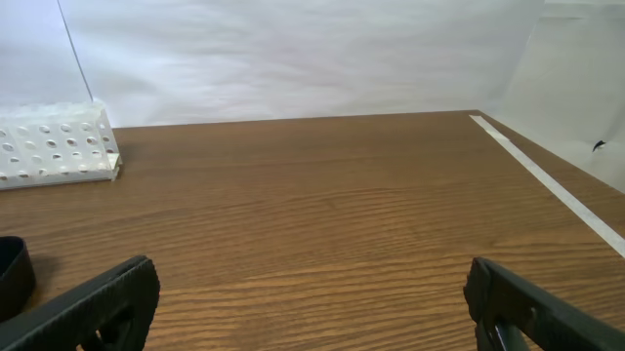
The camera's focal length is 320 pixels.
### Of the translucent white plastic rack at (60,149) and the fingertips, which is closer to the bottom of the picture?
The fingertips.

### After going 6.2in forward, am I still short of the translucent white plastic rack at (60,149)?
Yes.

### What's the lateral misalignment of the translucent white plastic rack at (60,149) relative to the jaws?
Left by 32.3cm.

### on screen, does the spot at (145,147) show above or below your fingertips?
Above.

